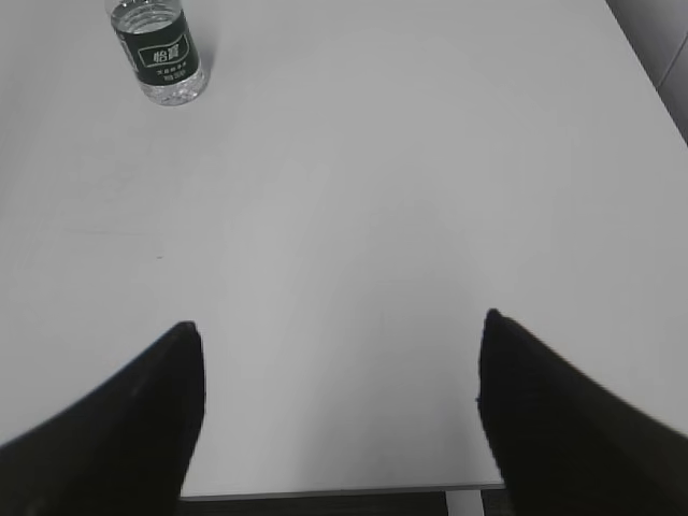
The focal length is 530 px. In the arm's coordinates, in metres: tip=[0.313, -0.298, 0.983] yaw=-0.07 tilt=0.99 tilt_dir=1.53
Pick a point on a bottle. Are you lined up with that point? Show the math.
Bottle: at (160, 48)
Spot straight below the gripper: (351, 483)
Offset right in the image ≈ -0.154 m
Offset up in the image ≈ 0.336 m
Image right, in the arm's axes = (cos(yaw), sin(yaw)) = (cos(-0.07), sin(-0.07)) = (0.998, -0.070)
Image up, in the arm's axes = (-sin(yaw), cos(yaw)) = (0.070, 0.998)
Move = offset right × image right + offset up × image up = -0.154 × (0.998, -0.070) + 0.336 × (0.070, 0.998) = (-0.130, 0.346) m
Goal = tip + move = (0.313, -0.298) + (-0.130, 0.346) = (0.183, 0.048) m
Distance to move = √((-0.130)² + 0.346²) = 0.370 m
Lined up (within 0.02 m)? 0.370 ≥ 0.02, so no
